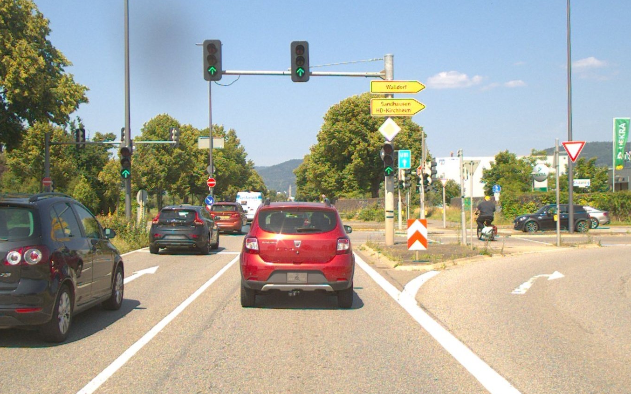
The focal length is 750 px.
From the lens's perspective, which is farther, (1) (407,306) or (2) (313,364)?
(1) (407,306)

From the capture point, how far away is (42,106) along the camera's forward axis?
47342 mm

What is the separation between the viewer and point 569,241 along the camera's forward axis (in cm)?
2841

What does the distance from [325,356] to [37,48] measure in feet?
148

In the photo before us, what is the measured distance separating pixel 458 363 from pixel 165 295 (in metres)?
6.52

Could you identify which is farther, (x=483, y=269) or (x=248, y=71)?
(x=248, y=71)

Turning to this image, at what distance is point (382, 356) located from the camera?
7.70 m

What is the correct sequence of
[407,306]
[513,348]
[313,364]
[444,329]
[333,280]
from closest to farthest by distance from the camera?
[313,364], [513,348], [444,329], [333,280], [407,306]

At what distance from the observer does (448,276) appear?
16.2 meters

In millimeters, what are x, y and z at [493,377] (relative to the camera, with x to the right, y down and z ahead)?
(1586, 1531, 6738)

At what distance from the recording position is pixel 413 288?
14.0m

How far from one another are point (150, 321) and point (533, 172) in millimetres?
57483

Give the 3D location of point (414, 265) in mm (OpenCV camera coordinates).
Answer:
(2362, 1572, 18085)

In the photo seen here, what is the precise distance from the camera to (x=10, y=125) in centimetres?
5312

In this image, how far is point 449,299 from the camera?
1233 cm

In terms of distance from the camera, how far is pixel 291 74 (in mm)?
27075

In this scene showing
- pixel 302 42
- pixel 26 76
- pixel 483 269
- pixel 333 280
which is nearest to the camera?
pixel 333 280

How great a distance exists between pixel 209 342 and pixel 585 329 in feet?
15.4

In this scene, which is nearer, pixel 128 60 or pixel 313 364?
pixel 313 364

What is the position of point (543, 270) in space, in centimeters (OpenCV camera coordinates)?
(533, 165, 1773)

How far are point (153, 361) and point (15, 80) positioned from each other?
40.6 m

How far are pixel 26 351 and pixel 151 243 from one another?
14.3 meters

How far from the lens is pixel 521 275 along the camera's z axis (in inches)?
650
